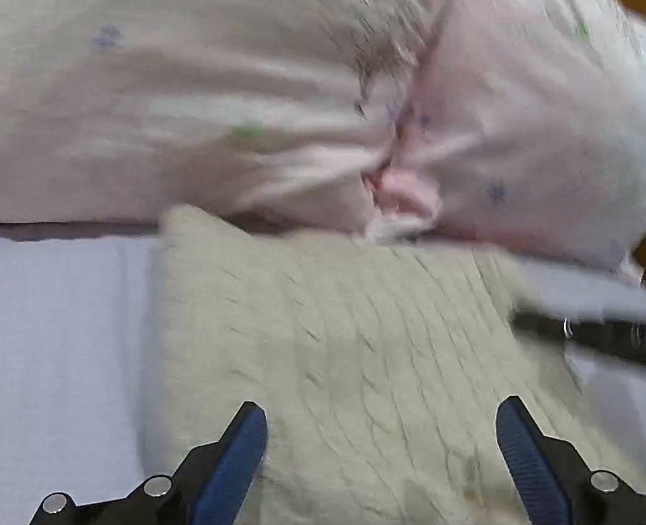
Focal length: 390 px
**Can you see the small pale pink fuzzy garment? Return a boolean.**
False

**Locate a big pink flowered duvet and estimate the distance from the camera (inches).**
<194, 69>, 7.7 in

